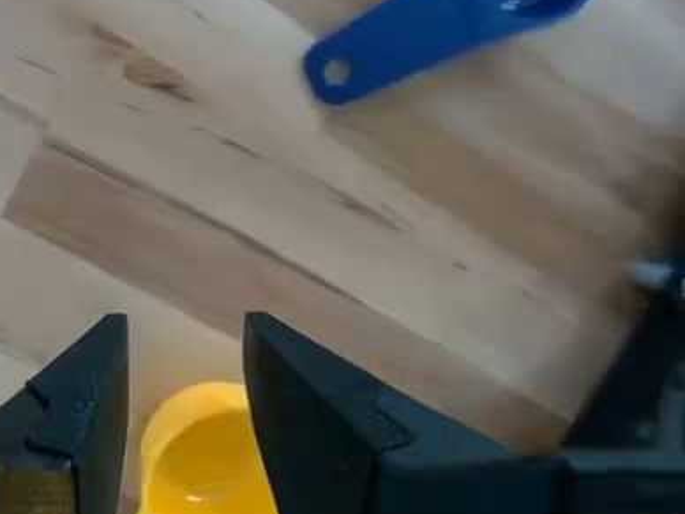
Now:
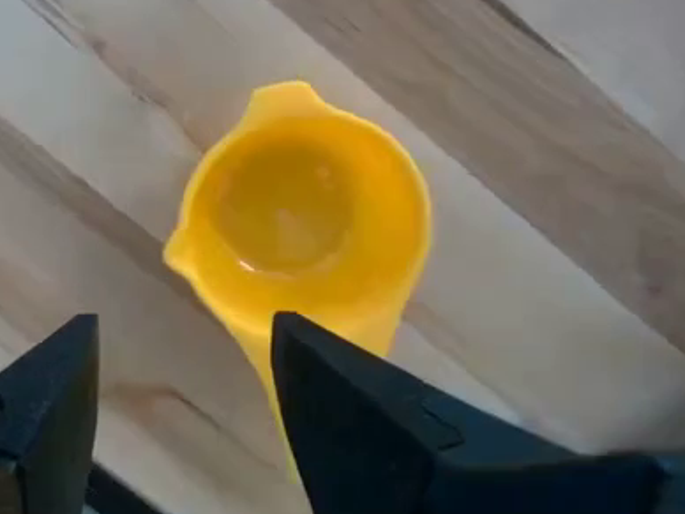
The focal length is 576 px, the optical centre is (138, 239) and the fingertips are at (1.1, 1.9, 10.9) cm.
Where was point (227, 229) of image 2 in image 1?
[177, 478]
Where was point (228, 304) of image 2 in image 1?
out of view
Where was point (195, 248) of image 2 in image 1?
out of view
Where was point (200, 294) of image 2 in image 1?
out of view
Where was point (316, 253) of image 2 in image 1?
[239, 474]
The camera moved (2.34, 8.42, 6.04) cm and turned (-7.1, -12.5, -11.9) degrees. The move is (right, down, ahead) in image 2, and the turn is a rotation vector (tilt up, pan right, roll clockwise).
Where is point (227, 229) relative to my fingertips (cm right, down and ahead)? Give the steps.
Match in image 1: (177, 478)
Lens distortion: small
Corrected for the turn = (177, 478) rotated by (7.1, 12.5, 11.9) degrees = (259, 420)
Shift in y = 420 − 229 = 191 px
Pixels from centre = 420 − 239 = 181 px
Depth = (focal length × move down − pixels from centre × move ahead) / shift = (576 × 8.42 − 181 × 6.04) / 191 = (4849.92 − 1093.24) / 191 = 3756.68 / 191 = 19.7 cm
Right of the camera = (x − centre x) × depth / focal length = (227 − 138) × 19.7 / 576 = 3.0 cm
Down from the camera = (y − centre y) × depth / focal length = (229 − 239) × 19.7 / 576 = -0.3 cm
Offset = (right, down, depth) − fingertips = (3.0, -0.3, 19.7) − (1.1, 1.9, 10.9) = (1.9, -2.2, 8.8) cm
Between the fingers? no
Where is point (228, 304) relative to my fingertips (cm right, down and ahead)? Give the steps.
Match in image 1: out of view, so can't triangulate
Depth ≈ 18.3 cm
Right of the camera = (x − centre x) × depth / focal length = (228 − 138) × 18.3 / 576 = 2.9 cm
Down from the camera = (y − centre y) × depth / focal length = (304 − 239) × 18.3 / 576 = 2.1 cm
Offset = (right, down, depth) − fingertips = (2.9, 2.1, 18.3) − (1.1, 1.9, 10.9) = (1.8, 0.2, 7.4) cm
Between the fingers? no
